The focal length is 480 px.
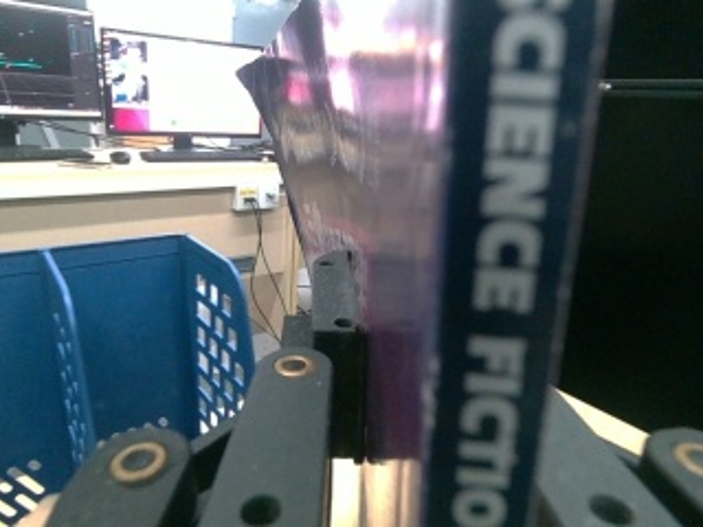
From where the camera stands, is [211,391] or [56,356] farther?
[211,391]

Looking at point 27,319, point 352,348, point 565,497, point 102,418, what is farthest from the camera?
point 102,418

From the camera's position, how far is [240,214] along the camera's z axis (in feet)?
5.329

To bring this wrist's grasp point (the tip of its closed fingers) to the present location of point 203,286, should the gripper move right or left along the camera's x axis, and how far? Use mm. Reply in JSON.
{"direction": "left", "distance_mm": 95}

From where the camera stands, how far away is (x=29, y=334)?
25.9 cm

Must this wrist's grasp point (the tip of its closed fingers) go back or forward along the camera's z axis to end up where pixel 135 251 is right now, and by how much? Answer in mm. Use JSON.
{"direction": "forward", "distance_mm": 174}

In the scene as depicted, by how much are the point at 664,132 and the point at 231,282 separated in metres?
1.086

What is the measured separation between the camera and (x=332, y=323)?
89mm

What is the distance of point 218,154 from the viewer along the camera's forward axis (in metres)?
1.753

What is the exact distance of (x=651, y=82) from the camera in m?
1.049

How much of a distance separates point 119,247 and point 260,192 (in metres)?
1.388

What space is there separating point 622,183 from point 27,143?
191.0cm

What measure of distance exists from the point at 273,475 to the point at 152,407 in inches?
12.04

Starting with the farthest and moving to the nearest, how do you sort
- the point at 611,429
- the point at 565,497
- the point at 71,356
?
1. the point at 611,429
2. the point at 71,356
3. the point at 565,497

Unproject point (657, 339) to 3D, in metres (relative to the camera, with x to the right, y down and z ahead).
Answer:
(0.648, 0.161, 1.051)

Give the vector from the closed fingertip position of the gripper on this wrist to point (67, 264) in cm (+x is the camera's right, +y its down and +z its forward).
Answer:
(-16.8, -0.6, 15.1)

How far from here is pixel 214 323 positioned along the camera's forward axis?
285mm

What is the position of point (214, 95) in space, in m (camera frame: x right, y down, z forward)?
(-0.526, -0.643, 1.781)

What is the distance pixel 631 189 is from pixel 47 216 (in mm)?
1469

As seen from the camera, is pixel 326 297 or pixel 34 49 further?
pixel 34 49

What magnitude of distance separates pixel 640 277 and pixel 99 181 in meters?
1.400

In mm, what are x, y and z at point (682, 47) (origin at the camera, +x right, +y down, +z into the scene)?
(654, -430, 985)

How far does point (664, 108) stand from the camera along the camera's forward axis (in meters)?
1.026

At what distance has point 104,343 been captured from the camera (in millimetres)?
289

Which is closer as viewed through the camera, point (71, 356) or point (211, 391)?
point (71, 356)

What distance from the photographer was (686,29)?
975mm

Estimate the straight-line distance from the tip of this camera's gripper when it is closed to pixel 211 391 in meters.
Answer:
0.228
